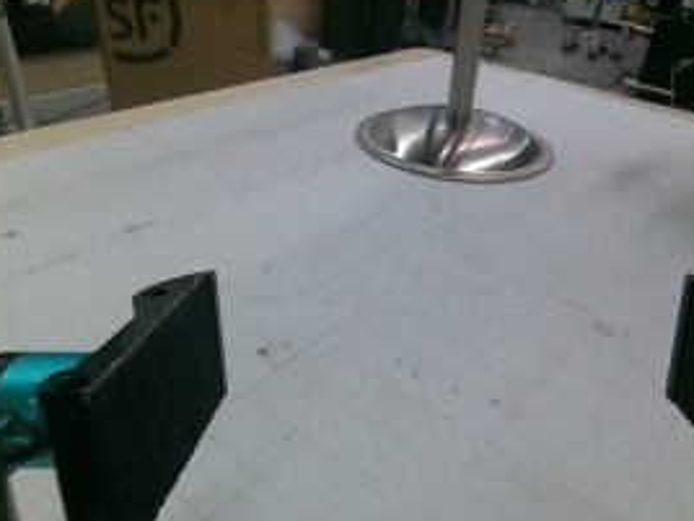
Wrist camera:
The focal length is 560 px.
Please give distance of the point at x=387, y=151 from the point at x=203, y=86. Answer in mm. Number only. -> 1642
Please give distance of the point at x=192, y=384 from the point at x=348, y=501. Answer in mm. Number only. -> 95
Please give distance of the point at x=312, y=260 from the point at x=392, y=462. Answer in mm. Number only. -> 122
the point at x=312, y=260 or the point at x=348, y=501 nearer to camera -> point at x=348, y=501
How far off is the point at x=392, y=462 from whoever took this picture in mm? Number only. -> 176
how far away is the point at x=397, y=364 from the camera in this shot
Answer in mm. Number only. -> 215
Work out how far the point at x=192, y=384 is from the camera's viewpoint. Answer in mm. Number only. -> 88
